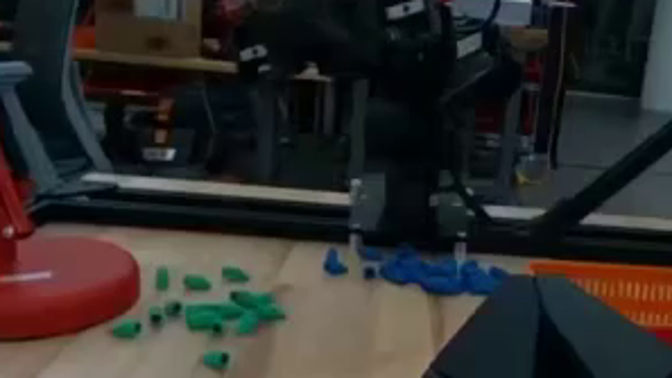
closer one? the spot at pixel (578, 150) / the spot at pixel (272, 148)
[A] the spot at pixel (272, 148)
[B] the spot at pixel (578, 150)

A

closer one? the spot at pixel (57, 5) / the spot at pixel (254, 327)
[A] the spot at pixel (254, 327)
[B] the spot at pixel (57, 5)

A

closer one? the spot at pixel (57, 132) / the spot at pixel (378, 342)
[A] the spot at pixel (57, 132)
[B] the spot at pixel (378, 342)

B

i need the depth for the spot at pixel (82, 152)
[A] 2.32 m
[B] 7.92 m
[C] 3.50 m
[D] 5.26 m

A

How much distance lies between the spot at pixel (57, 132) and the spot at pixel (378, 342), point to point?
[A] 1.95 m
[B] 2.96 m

A

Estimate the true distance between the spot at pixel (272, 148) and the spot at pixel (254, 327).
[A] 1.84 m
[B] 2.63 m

B

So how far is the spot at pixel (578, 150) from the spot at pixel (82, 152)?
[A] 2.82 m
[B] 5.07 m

A

